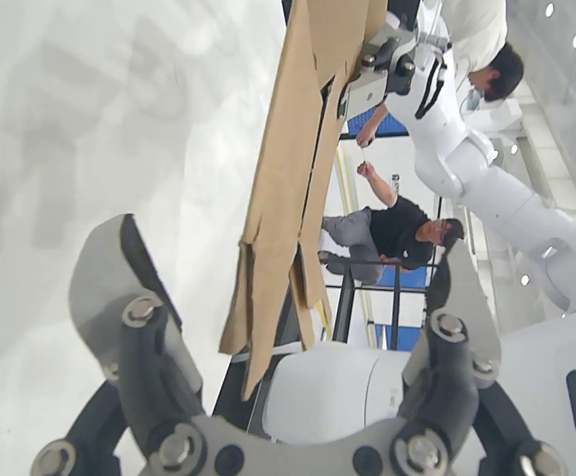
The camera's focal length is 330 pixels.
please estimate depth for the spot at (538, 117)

approx. 495.0 cm

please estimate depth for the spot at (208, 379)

approx. 37.7 cm

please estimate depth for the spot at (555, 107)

approx. 461.6 cm

